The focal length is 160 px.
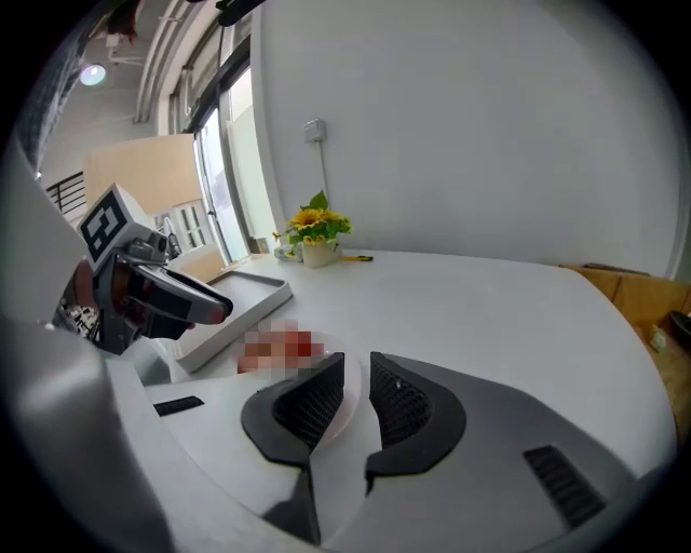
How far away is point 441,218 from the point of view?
0.485m

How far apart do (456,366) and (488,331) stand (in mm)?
78

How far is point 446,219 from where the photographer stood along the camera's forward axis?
0.478 m

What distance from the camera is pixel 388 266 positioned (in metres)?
0.413

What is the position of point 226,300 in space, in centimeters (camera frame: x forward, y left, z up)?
(16.4, 14.9, -3.1)

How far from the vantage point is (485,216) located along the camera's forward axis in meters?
0.412

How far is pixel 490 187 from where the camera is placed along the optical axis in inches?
14.48

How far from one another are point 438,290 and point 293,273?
1.256ft

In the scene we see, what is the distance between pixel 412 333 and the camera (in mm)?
207

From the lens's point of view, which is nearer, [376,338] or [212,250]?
[376,338]

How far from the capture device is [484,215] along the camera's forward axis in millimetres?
413

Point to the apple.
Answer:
(281, 347)

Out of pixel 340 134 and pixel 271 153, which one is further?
pixel 271 153

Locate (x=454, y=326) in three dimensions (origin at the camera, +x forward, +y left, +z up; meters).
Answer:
(0.200, -0.140, -0.073)

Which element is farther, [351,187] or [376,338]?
[351,187]

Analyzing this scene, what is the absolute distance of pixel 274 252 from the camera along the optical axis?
0.612 meters

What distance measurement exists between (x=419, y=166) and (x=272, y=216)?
0.734 m

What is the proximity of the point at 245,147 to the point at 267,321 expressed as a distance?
1574mm

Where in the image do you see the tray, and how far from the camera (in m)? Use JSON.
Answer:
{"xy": [246, 293], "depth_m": 0.376}
